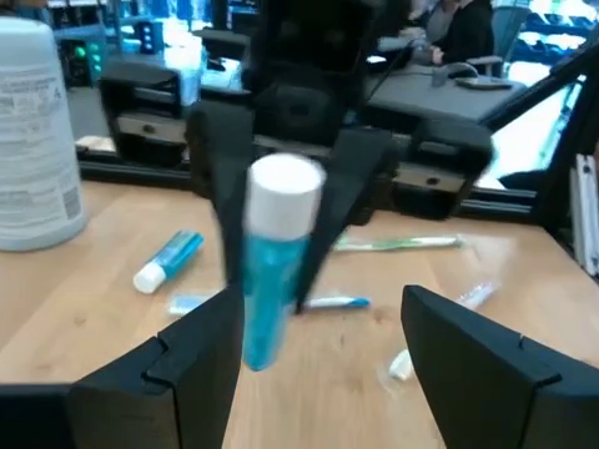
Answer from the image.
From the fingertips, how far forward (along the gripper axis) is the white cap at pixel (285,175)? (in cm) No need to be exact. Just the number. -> 3
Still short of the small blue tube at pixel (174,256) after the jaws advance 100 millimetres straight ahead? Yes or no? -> Yes.
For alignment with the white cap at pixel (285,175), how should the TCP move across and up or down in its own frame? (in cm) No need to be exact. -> left by 1; up by 3
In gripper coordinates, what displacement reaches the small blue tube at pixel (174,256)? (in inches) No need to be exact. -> left by 5; down by 4; forward by 11
